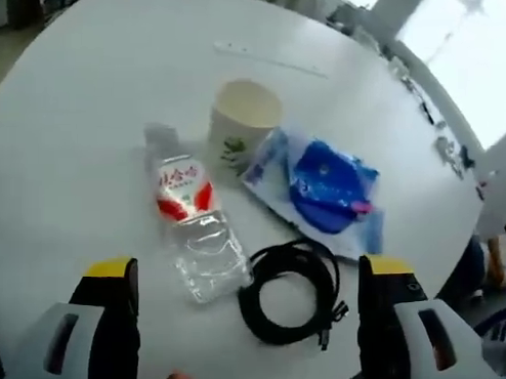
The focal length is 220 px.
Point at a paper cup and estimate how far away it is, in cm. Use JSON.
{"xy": [246, 113], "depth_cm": 20.8}
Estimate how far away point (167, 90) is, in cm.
28.6
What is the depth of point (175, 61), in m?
0.328
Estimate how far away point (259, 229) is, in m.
0.225
